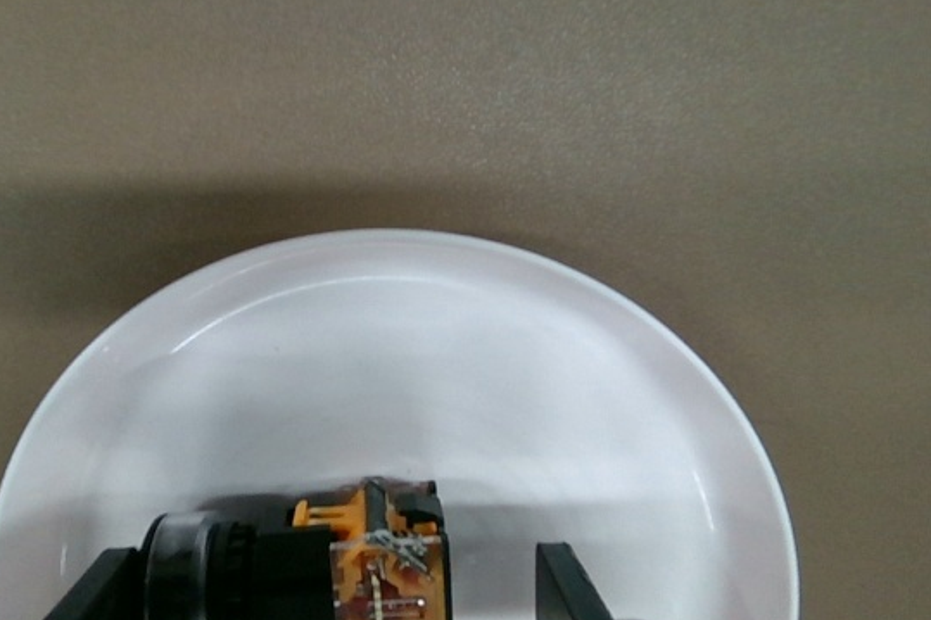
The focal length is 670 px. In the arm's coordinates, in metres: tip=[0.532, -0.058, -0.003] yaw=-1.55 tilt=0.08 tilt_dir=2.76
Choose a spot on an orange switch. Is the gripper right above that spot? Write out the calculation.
Orange switch: pixel (318, 598)
Where the gripper would land: (337, 556)
Gap right in the picture: about -0.002 m
Gap up in the picture: about 0.005 m (measured parallel to the ground, though from here the point appears below the landing spot)
Picture right, in the arm's axes = (cos(yaw), sin(yaw)) = (cos(-1.55), sin(-1.55)) = (0.021, -1.000)
Picture up, in the arm's axes = (-sin(yaw), cos(yaw)) = (1.000, 0.021)
Move = gap right * picture right + gap up * picture up = -0.002 * (0.021, -1.000) + 0.005 * (1.000, 0.021) = (0.005, 0.002) m
Target = tip + move = (0.532, -0.058) + (0.005, 0.002) = (0.537, -0.056) m
Distance to move = sqrt(0.005^2 + 0.002^2) = 0.005 m
Lined up (within 0.02 m)? 0.005 < 0.02, so yes
